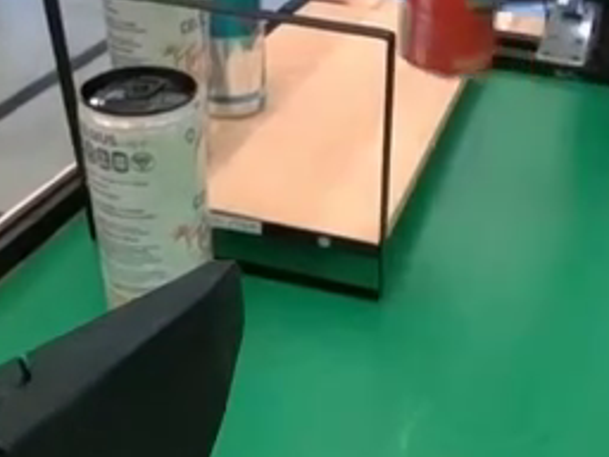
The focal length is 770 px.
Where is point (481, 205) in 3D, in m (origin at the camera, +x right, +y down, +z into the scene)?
(0.136, -0.017, 0.576)

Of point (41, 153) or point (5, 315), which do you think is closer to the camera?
point (5, 315)

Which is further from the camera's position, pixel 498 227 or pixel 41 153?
pixel 41 153

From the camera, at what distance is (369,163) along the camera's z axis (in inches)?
21.48

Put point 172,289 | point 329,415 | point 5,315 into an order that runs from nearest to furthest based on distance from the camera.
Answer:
point 172,289 → point 329,415 → point 5,315

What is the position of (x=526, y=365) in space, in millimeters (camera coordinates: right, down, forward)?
(131, 80, 444)

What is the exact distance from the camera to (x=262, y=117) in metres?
0.598

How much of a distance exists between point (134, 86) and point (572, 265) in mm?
311

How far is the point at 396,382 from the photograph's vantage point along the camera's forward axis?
43.6cm

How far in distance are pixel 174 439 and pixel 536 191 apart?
54.0 centimetres

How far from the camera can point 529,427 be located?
407 millimetres

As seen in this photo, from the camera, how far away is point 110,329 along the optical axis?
87 mm

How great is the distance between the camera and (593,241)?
537 mm

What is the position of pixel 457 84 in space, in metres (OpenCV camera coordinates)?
(0.134, -0.125, 0.653)

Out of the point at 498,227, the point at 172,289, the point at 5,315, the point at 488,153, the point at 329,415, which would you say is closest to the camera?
the point at 172,289

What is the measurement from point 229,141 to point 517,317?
9.40 inches

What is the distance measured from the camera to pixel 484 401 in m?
0.424

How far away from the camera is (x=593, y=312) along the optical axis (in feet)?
1.561

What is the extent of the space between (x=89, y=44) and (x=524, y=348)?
226.7cm

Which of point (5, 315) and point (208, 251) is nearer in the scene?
point (208, 251)

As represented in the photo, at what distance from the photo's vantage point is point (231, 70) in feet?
1.896

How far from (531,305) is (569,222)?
10.4cm

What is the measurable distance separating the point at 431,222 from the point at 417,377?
152 millimetres
